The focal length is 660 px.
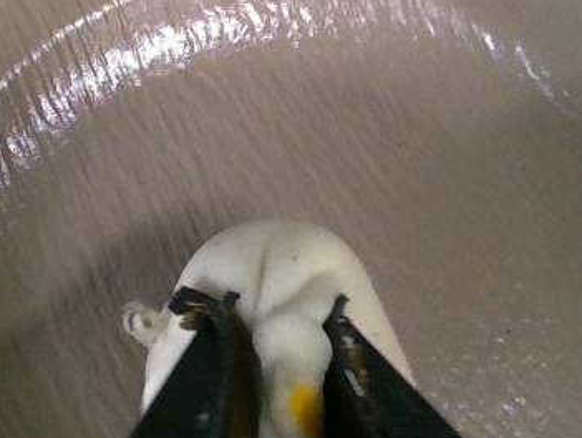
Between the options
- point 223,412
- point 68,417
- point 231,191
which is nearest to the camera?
point 223,412

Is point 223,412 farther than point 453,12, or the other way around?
point 453,12

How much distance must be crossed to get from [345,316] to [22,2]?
0.344 feet

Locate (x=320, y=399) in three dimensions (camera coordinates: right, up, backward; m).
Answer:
(0.004, -0.022, -0.084)

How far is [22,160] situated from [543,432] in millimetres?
122

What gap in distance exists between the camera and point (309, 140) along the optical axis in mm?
159

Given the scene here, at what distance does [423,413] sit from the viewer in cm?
7.6

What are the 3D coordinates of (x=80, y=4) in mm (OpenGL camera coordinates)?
(-49, 50, -148)

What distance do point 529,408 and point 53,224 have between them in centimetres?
10.6

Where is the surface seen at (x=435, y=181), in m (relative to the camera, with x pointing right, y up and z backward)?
(0.033, 0.009, -0.158)

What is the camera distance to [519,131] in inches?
6.38

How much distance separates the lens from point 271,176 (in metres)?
0.155

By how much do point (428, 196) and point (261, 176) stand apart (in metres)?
0.039

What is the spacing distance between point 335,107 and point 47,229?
74 mm

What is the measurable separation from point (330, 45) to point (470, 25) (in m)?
0.034

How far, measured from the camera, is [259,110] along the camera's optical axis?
16.0cm

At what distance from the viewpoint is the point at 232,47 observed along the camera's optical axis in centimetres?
16.2

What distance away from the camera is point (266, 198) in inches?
6.03

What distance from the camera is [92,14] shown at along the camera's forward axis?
5.88 inches

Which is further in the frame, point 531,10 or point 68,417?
point 531,10

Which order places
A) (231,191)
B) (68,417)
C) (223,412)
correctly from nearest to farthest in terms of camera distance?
1. (223,412)
2. (68,417)
3. (231,191)

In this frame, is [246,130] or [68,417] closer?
[68,417]

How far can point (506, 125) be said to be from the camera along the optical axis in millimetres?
163
